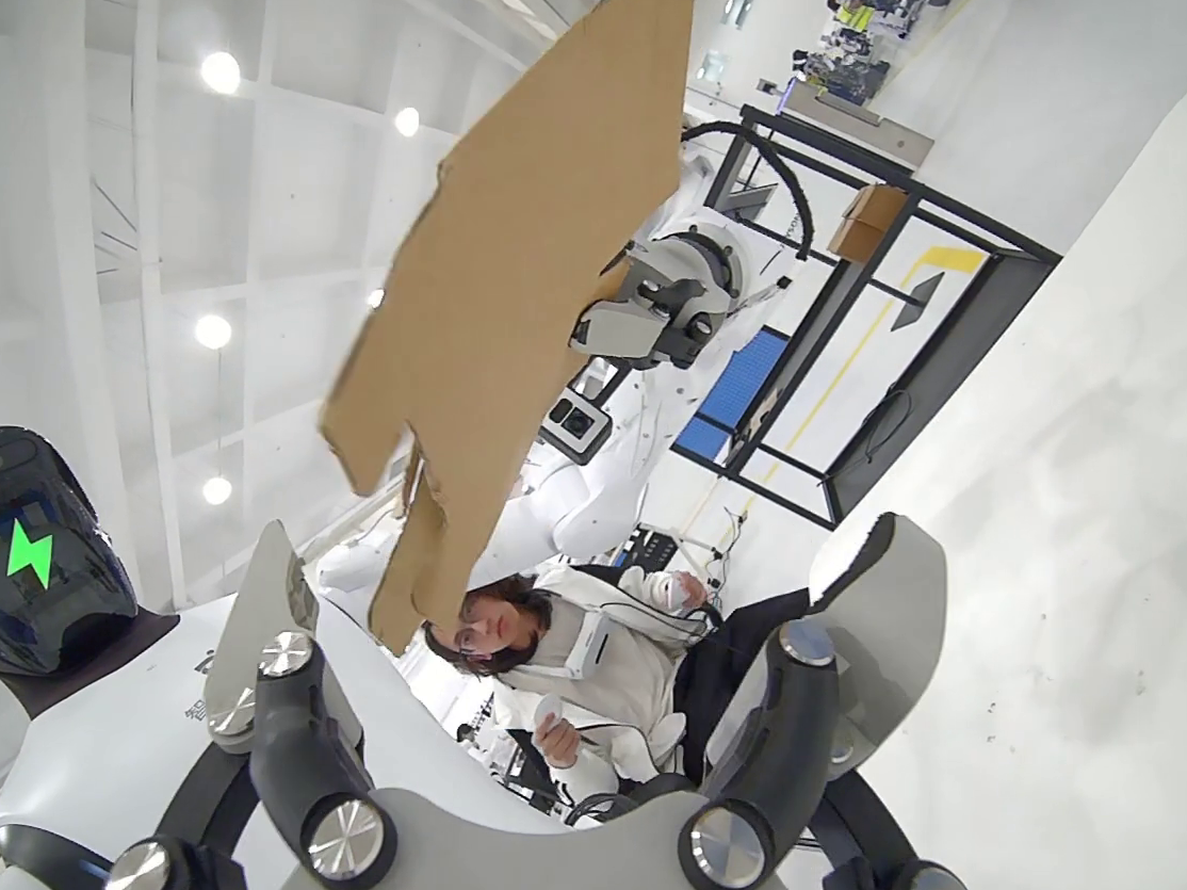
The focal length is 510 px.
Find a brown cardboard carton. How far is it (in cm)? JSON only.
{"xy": [866, 221], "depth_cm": 119.0}
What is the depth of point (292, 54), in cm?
281.5
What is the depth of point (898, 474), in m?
0.564
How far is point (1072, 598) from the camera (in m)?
0.283
